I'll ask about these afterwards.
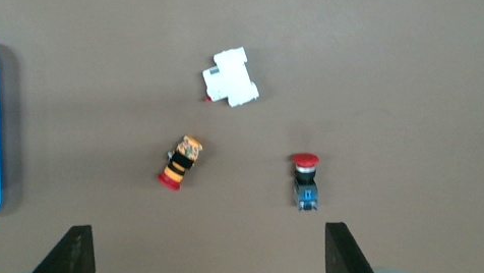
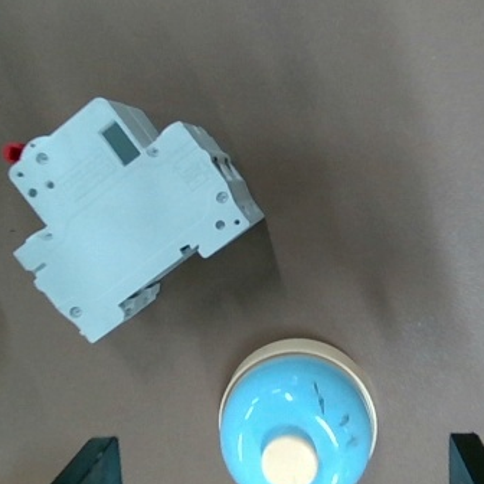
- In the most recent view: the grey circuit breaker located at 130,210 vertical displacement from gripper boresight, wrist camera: 67 mm up
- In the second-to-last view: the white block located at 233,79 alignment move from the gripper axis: 12 mm right, 25 mm up
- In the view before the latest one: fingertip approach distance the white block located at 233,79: 399 mm
